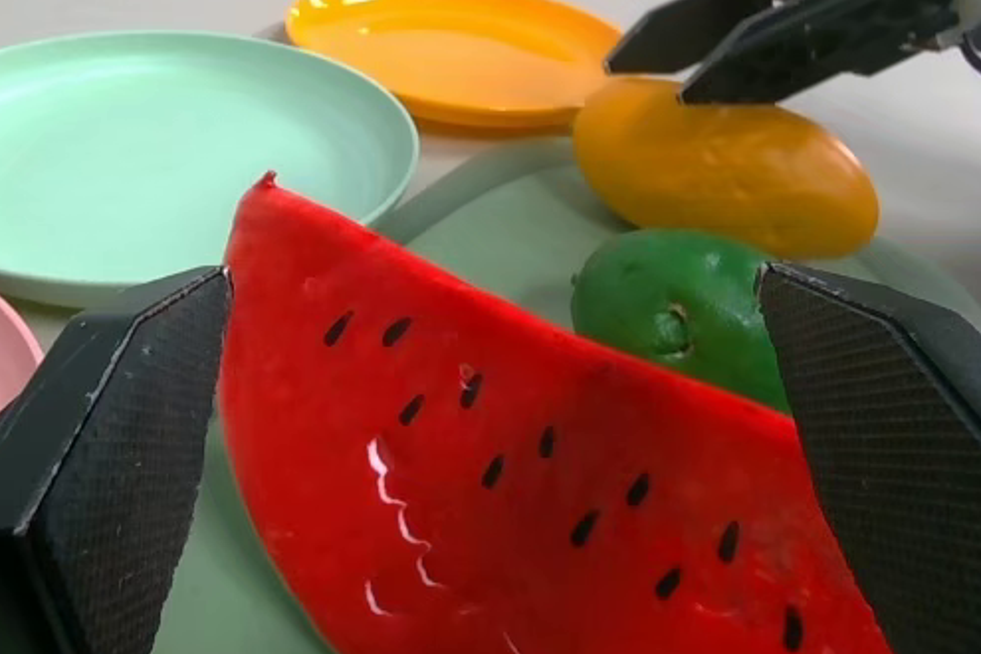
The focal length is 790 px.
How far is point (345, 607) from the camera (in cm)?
14.1
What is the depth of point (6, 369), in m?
0.19
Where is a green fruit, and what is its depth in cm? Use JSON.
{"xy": [666, 298], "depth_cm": 19.5}
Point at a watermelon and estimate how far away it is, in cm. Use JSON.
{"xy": [498, 506], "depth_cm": 12.7}
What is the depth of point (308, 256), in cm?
14.7
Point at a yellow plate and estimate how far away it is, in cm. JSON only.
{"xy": [472, 52], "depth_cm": 44.7}
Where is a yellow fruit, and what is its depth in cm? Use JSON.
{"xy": [754, 175], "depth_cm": 25.7}
